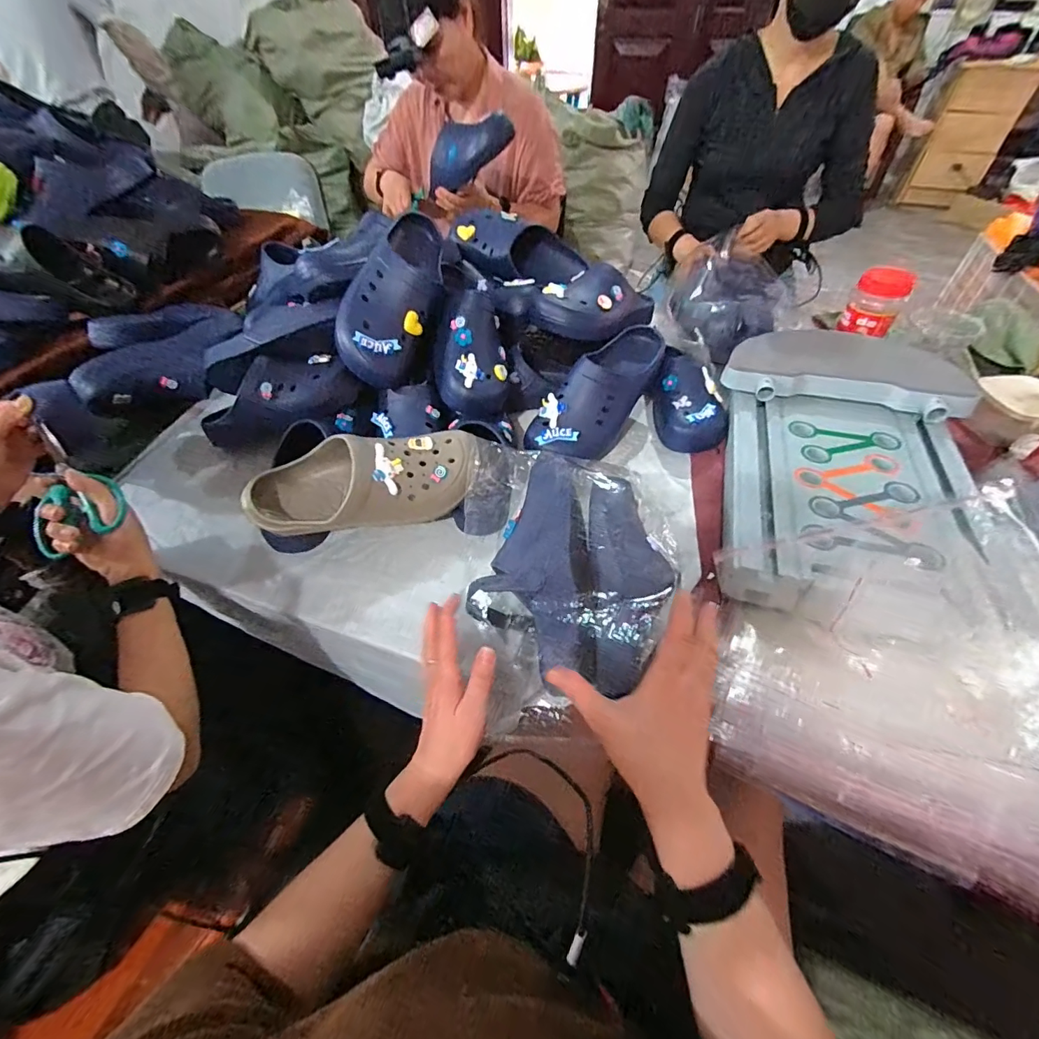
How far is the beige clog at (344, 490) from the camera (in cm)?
57.3
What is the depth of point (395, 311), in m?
0.652
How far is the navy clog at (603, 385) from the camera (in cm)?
73.3
